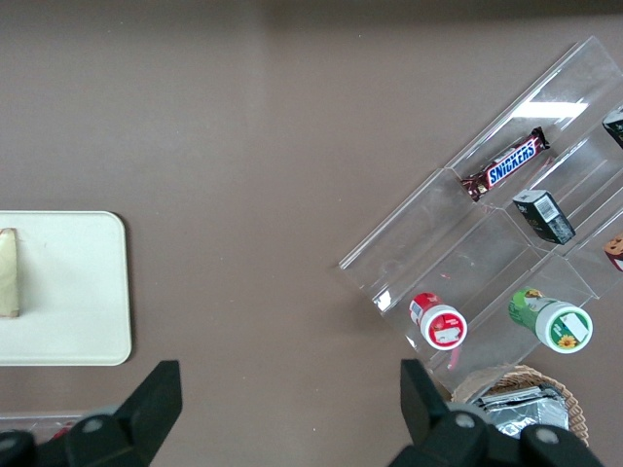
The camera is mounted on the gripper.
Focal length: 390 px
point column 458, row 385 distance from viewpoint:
59.9 cm
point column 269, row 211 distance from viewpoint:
61.8 cm
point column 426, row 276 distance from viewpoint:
61.8 cm
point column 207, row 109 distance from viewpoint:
60.1 cm
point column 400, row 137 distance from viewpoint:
60.4 cm
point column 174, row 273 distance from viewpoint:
63.2 cm
